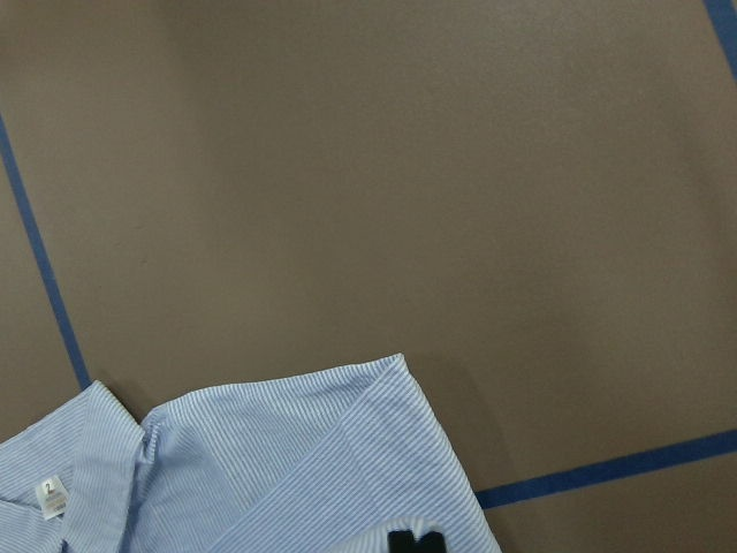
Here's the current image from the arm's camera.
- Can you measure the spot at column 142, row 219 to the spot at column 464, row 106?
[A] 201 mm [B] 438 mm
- [A] 201 mm
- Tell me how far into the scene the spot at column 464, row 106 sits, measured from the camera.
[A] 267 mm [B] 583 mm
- [A] 267 mm
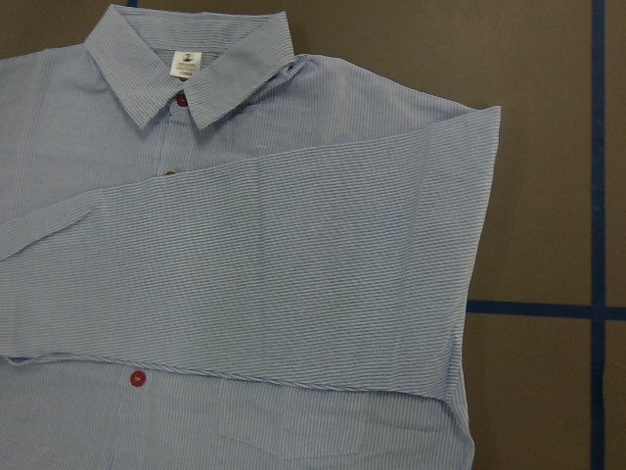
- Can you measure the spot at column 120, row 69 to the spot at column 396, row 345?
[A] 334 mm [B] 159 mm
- [A] 334 mm
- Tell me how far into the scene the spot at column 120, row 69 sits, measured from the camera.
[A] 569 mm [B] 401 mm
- [B] 401 mm
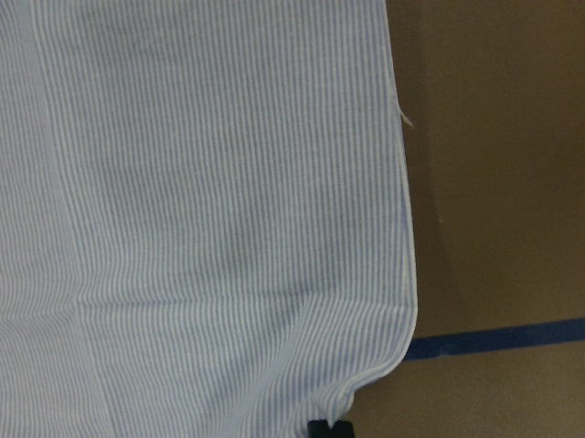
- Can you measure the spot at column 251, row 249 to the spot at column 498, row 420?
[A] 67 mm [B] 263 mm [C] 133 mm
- [C] 133 mm
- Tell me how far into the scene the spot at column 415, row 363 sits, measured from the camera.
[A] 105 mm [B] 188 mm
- [B] 188 mm
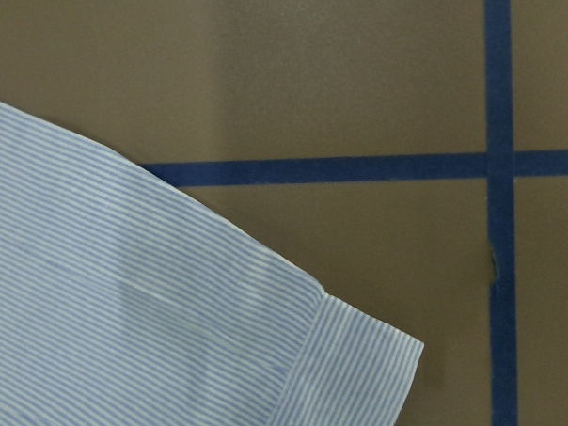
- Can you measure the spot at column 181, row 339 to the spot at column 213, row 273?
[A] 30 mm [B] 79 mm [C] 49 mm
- [A] 30 mm
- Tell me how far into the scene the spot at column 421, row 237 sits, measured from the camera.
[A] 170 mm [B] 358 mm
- [A] 170 mm
